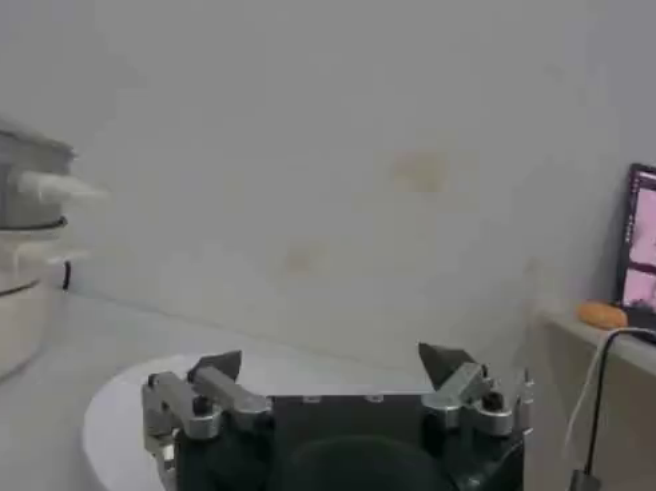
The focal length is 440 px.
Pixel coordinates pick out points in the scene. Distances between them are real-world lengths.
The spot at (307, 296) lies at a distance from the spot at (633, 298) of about 48.0 cm.
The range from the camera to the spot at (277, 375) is 53.7 cm.
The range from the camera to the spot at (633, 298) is 64.4 cm.
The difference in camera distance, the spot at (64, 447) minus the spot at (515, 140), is -34.1 cm.
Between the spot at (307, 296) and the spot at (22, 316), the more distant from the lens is the spot at (307, 296).
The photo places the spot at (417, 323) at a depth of 69.4 cm.
